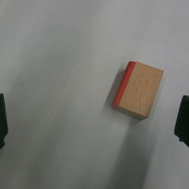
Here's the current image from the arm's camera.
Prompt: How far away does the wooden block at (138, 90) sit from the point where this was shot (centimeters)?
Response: 11.5 cm

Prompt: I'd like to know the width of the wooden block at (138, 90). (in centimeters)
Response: 2.5 cm

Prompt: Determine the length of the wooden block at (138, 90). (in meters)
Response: 0.037 m

